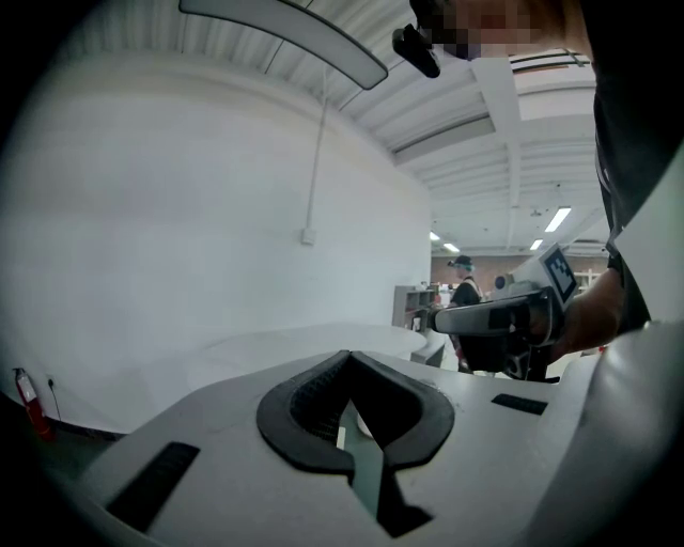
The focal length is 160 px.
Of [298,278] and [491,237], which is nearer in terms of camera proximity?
[298,278]

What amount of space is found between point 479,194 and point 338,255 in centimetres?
286.1

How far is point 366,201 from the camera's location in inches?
55.32

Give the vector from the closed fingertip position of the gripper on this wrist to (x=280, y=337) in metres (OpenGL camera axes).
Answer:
(-0.377, -0.313, -0.751)

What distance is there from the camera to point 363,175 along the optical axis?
1383mm

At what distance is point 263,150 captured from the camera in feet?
2.698

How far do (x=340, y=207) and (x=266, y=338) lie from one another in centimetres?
105.3

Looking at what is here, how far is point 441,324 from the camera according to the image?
139mm

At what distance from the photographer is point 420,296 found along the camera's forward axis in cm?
194.6

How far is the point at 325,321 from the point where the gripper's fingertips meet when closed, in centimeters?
111.2

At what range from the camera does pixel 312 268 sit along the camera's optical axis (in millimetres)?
1092

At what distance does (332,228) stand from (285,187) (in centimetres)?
43.9

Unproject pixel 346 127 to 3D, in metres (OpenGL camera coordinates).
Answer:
(0.022, 1.406, -1.235)

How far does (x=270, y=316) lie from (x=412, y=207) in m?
2.054

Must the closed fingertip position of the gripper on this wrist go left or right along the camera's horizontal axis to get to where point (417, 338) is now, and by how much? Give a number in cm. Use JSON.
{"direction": "right", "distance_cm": 47.3}

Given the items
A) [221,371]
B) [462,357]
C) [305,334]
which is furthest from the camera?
[305,334]

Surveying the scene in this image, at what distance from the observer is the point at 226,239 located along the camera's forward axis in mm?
752

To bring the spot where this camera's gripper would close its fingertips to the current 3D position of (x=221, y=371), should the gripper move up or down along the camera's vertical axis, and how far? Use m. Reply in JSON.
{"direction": "down", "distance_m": 0.308}

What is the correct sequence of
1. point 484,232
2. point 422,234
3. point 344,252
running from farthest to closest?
point 484,232 > point 422,234 > point 344,252

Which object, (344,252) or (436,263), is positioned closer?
(344,252)

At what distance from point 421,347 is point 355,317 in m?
0.631

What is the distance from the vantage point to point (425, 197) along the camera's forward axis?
226.2 centimetres

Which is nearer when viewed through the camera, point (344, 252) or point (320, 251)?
point (320, 251)

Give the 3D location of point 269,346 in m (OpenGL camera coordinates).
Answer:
(-0.372, -0.365, -0.723)

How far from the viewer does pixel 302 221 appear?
1032 millimetres

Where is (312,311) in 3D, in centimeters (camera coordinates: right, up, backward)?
(-22.4, -26.5, -110.2)

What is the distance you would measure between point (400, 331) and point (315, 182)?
1.249 metres
